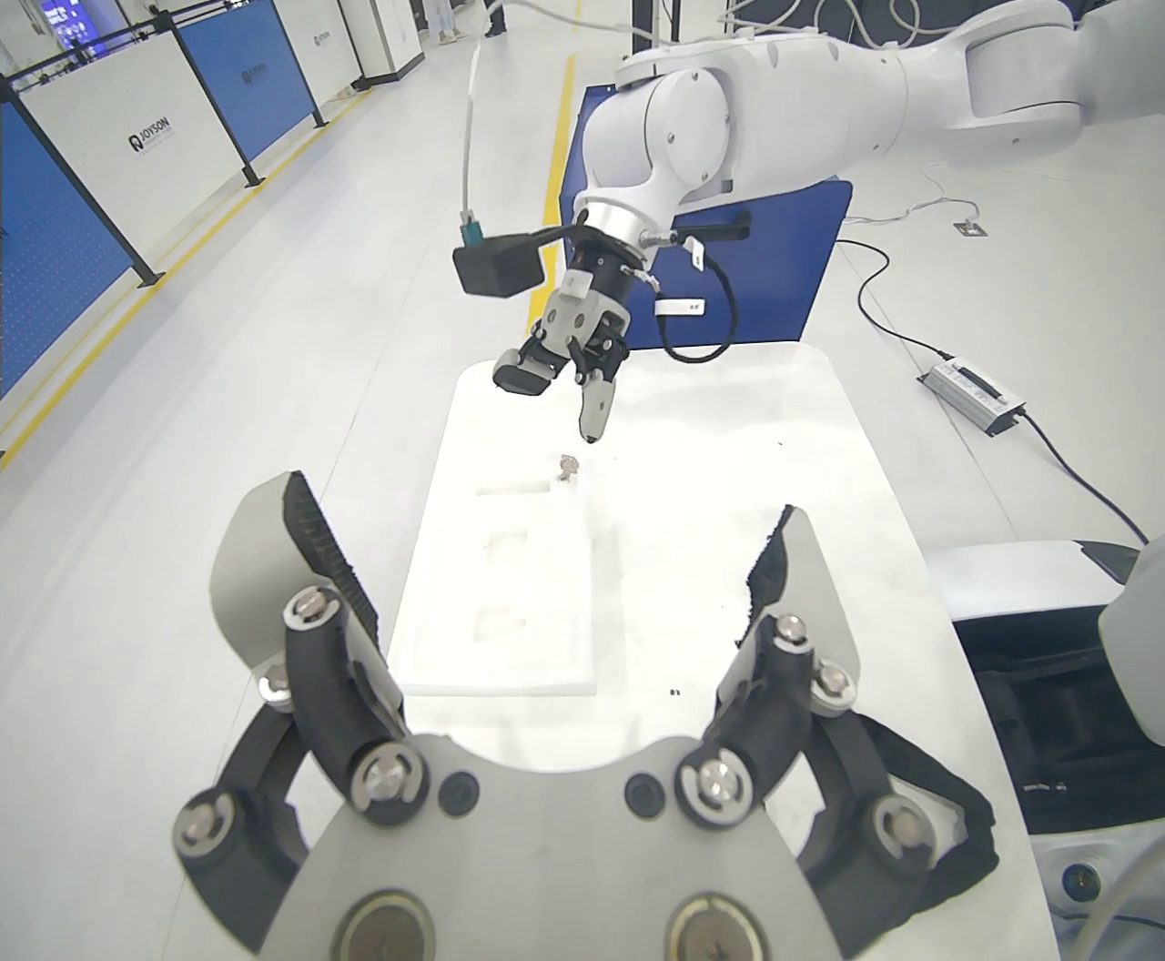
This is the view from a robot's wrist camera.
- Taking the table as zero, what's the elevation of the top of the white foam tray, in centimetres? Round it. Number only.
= 4
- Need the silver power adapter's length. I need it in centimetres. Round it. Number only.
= 28
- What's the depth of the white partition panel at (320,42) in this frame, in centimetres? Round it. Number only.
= 399
